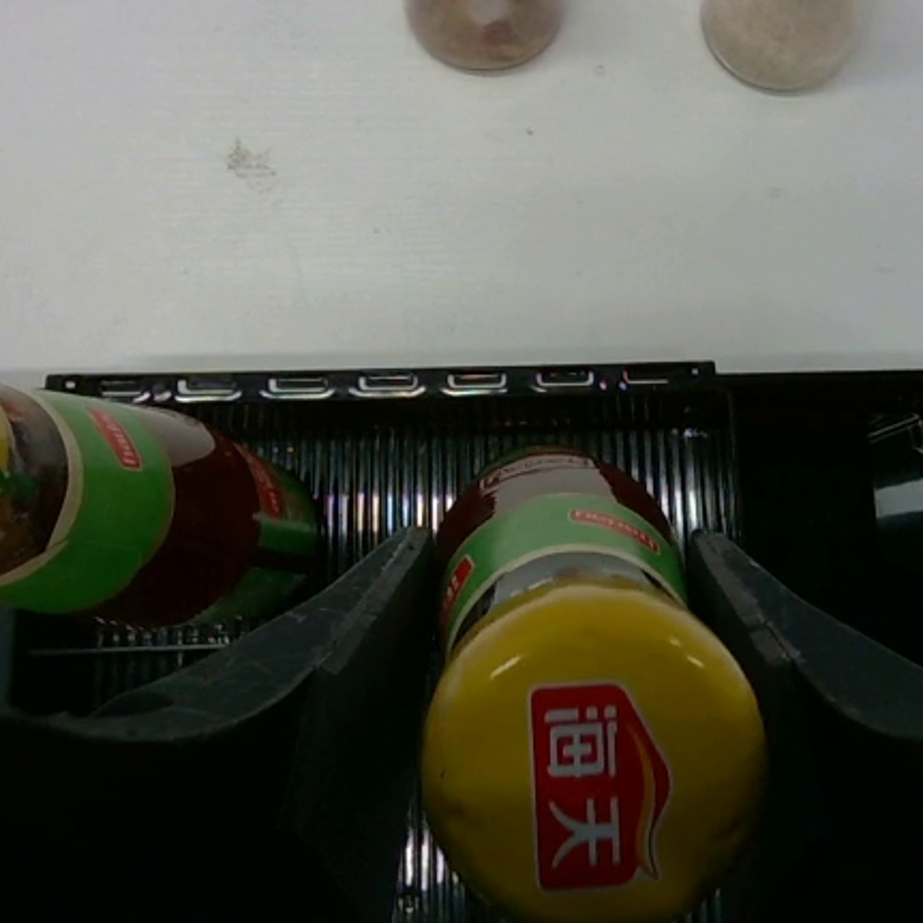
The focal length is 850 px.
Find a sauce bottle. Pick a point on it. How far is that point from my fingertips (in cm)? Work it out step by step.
Where the fingertips would meet: pixel (560, 549), depth ≈ 14.9 cm
Sauce bottle: pixel (594, 757), depth ≈ 7.9 cm
Ahead = object depth − fingertip depth = 7.9 − 14.9 = -7.0 cm
Right of the fingertips ≈ 0.3 cm
Down from the fingertips ≈ 1.0 cm
Straight-line distance = √(ahead² + right² + down²) = √((-7.0)² + 0.3² + 1.0²) = 7.1 cm
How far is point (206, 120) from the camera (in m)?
0.318
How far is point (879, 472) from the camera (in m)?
0.306
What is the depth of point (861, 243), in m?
0.328
